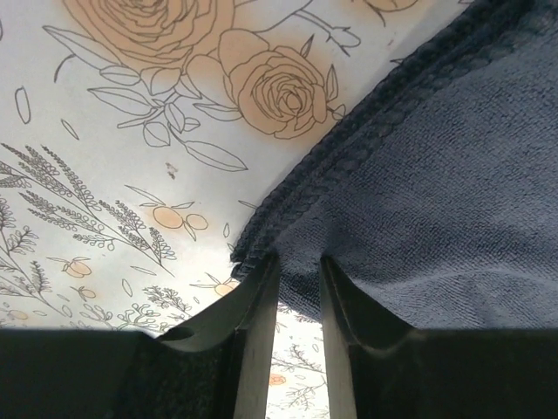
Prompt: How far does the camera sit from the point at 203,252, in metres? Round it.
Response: 0.16 m

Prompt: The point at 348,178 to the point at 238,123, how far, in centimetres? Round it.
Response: 4 cm

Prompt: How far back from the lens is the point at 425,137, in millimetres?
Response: 106 mm

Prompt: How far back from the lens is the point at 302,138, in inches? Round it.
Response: 4 in

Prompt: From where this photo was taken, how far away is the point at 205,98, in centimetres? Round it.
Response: 11 cm

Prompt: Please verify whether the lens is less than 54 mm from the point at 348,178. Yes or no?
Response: No

